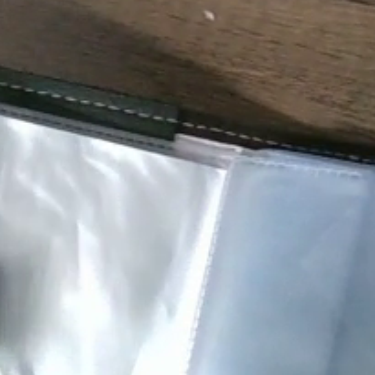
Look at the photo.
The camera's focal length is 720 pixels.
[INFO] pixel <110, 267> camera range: 13.9 cm
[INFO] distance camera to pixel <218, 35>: 16.2 cm
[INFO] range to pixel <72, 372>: 13.9 cm
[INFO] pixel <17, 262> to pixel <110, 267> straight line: 2.0 cm
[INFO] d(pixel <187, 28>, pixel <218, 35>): 0.9 cm
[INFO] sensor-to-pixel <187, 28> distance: 16.7 cm
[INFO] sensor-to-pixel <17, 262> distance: 14.4 cm
